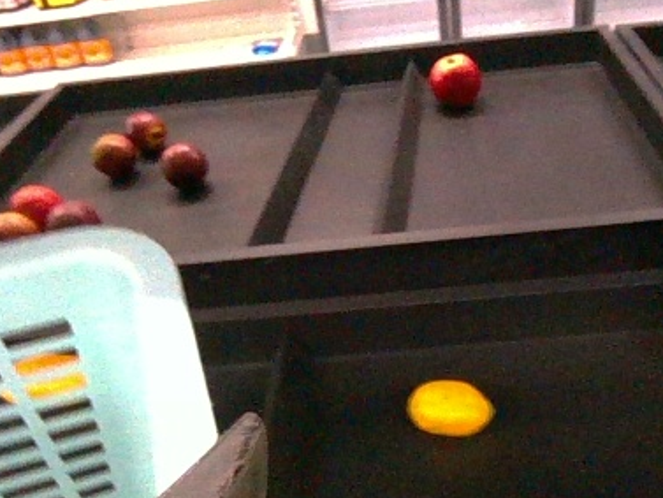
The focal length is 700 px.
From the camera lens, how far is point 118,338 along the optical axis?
30.0 centimetres

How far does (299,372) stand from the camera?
0.799m

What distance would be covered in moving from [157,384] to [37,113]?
55.63 inches

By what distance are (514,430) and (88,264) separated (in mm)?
532

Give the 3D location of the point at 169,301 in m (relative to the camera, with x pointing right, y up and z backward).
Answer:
(-0.059, -0.020, -0.267)

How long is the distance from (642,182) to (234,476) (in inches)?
41.92

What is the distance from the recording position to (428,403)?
703mm

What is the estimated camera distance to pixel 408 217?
3.405ft

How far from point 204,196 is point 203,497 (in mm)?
1157

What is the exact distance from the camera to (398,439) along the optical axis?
0.715 meters

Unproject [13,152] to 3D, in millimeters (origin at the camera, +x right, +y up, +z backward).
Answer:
(-596, 181, -1398)

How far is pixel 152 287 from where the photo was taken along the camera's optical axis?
0.272 m

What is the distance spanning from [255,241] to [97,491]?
2.170 feet

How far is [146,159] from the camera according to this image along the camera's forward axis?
54.41 inches

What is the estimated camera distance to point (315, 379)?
806 mm

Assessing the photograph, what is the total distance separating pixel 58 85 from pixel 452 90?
87.7 cm

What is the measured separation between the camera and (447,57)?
1.408m

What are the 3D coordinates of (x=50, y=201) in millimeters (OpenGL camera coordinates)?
(-446, 74, -1174)
